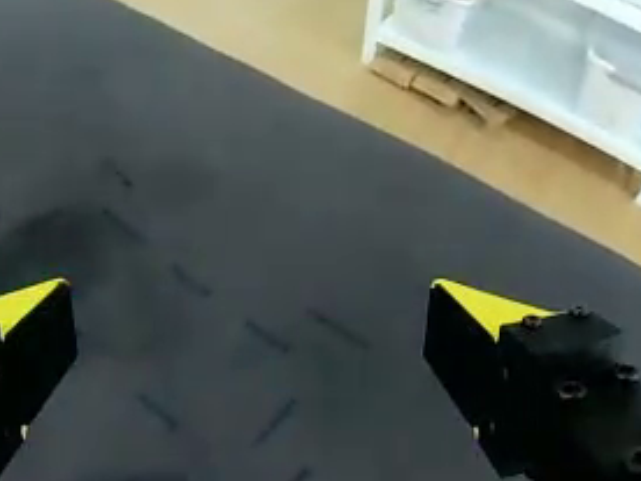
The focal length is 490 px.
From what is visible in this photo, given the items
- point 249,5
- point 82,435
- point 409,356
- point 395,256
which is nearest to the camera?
point 82,435

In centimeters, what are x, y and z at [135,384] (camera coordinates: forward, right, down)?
(28.7, -11.1, 9.6)

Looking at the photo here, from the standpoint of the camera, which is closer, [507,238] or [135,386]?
[135,386]

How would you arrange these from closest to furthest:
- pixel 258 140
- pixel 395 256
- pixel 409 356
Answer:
pixel 409 356
pixel 395 256
pixel 258 140

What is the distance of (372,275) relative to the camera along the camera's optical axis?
1.146ft

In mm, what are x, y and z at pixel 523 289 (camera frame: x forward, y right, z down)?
(348, 151, 43)

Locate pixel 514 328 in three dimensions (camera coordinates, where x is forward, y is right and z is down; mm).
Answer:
(86, 36, 18)

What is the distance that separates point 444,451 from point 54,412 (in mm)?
238

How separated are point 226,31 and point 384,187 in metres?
1.582

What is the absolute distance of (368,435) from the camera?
0.284 metres

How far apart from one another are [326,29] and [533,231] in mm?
1620

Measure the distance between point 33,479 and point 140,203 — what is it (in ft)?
0.745

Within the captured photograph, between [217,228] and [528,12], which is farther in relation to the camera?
[528,12]

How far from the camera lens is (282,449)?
275 millimetres

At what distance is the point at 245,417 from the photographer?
11.20 inches

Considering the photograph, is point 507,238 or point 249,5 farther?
point 249,5

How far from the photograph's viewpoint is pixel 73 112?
0.419m

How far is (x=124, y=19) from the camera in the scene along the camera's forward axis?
1.698ft

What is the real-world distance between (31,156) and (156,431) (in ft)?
0.890

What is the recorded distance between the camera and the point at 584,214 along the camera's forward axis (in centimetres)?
131.2

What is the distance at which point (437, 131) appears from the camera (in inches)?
58.27

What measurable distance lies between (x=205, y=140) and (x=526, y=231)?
28.1 cm

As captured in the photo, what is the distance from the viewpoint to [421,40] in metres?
1.477
